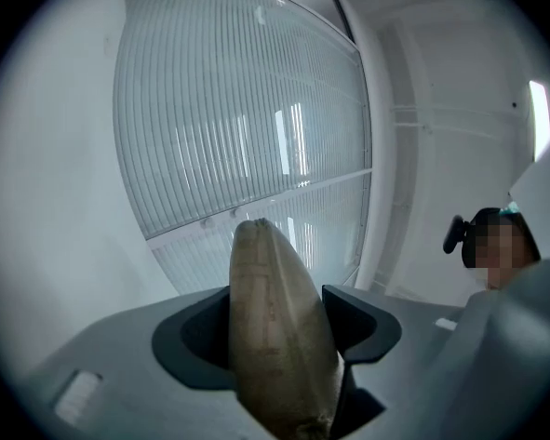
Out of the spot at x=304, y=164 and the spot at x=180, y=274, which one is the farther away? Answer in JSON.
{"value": "spot at x=304, y=164"}
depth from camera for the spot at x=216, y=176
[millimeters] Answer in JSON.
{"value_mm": 412}
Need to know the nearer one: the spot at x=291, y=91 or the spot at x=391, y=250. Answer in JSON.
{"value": "spot at x=291, y=91"}
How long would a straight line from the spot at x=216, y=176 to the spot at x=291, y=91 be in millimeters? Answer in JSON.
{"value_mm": 485}
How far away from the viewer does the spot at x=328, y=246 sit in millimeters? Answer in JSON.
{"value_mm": 936}
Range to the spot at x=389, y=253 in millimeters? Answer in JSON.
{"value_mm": 2076}
